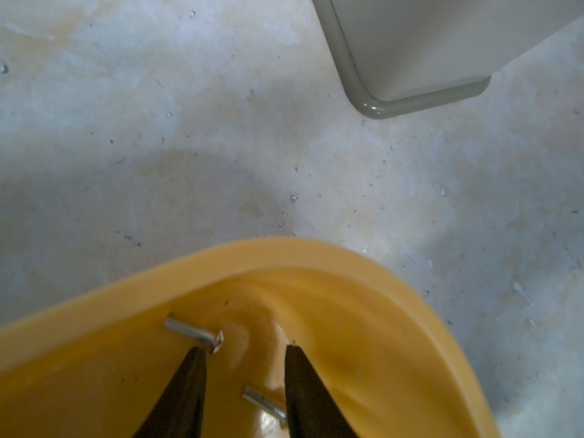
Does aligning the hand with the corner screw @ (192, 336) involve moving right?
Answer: no
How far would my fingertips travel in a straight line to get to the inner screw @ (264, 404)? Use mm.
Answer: ~21 mm
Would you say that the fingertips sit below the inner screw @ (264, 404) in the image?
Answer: no
